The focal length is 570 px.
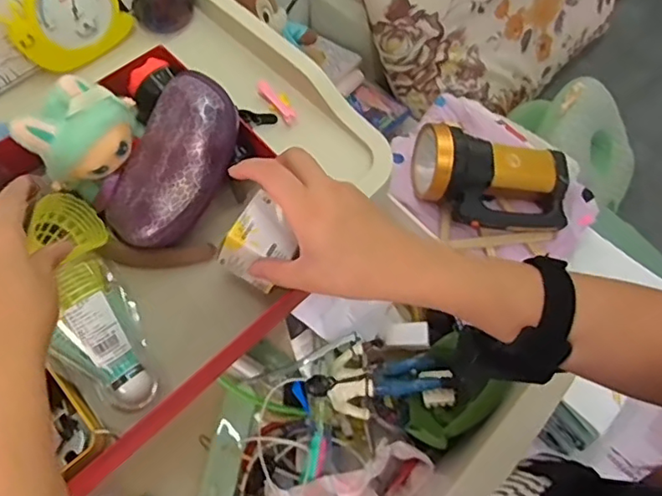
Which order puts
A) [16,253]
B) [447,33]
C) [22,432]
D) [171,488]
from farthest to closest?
[447,33] → [171,488] → [16,253] → [22,432]

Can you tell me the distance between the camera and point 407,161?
2.543ft

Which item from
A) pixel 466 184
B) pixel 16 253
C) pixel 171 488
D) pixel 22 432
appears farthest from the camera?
pixel 466 184

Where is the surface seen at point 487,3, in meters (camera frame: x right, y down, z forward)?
(0.278, -0.433, 0.950)

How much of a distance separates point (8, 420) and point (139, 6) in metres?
0.449

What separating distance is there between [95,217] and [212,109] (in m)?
0.146

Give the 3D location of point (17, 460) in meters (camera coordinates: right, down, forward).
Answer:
(-0.157, 0.104, 0.310)

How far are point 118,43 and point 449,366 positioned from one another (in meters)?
0.505

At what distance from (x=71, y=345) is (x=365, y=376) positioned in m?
0.291

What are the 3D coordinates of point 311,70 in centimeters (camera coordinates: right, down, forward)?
(-1.9, -18.4, 56.8)

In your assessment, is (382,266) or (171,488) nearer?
(382,266)

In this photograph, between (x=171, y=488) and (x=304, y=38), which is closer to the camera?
(x=171, y=488)

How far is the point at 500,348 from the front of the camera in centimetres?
41.4

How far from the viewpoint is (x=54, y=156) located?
431 mm

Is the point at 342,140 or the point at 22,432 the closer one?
the point at 22,432

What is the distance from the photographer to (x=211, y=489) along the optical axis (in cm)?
62.1

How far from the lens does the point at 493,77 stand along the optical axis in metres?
1.045

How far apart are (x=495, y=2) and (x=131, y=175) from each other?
0.770 m

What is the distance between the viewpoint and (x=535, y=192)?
2.419 ft

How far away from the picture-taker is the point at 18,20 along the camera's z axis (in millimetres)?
540

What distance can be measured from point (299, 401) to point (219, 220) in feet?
0.751

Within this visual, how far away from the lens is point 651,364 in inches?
15.31

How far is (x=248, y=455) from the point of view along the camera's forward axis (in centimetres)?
62.5
